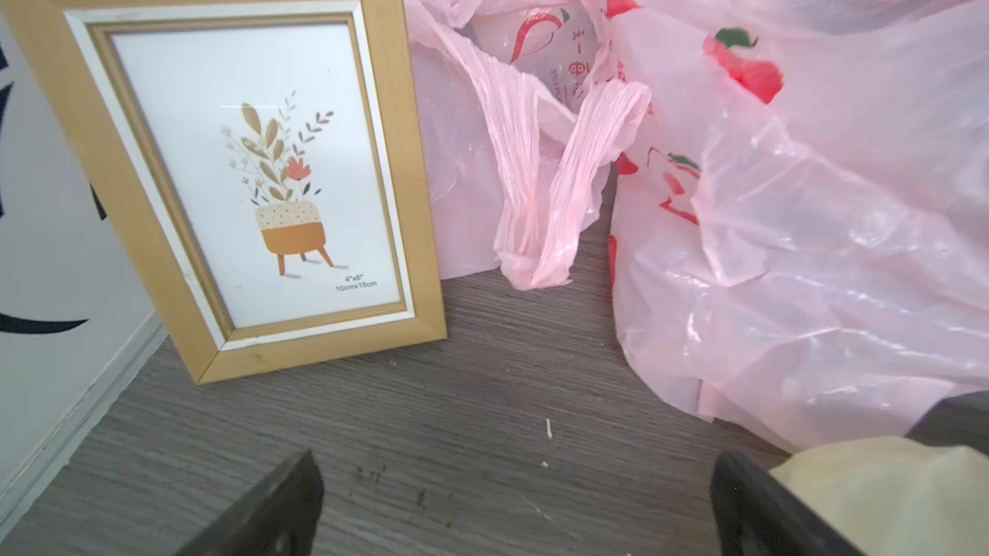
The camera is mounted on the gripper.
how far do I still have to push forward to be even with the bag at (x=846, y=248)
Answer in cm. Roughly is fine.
Roughly 10 centimeters.
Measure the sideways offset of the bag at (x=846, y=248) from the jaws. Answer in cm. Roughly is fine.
Right 15 centimeters.
